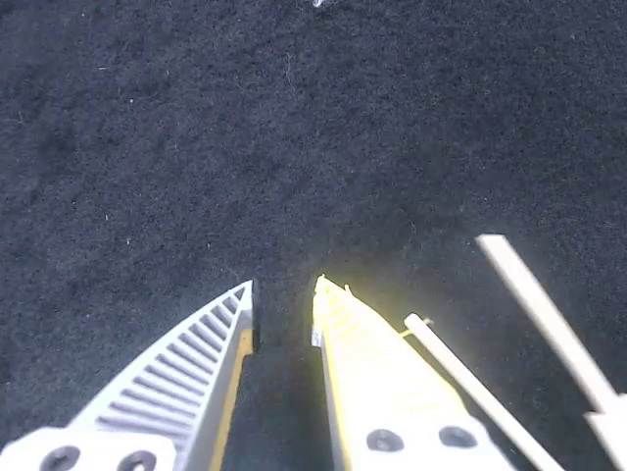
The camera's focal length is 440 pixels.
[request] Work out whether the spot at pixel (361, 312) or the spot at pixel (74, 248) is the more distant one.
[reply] The spot at pixel (74, 248)
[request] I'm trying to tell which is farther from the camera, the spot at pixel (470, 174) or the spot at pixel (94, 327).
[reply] The spot at pixel (470, 174)
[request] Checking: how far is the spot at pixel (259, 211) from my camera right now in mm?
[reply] Roughly 180 mm
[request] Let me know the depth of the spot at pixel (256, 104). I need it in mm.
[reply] Roughly 193 mm
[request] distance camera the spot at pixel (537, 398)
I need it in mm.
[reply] Roughly 174 mm
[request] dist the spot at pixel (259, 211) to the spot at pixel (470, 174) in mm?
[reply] Roughly 94 mm
